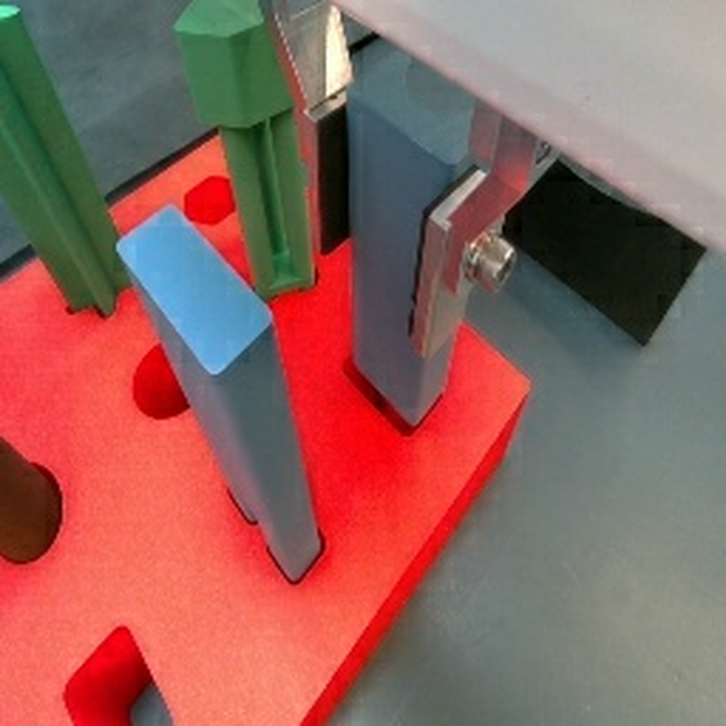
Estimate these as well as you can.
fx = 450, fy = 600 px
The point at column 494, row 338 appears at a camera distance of 27 centimetres.
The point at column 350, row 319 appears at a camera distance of 22 centimetres.
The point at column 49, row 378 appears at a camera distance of 21 centimetres.
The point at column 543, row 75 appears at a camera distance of 6 centimetres.
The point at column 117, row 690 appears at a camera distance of 18 centimetres.
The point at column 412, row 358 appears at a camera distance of 16 centimetres.
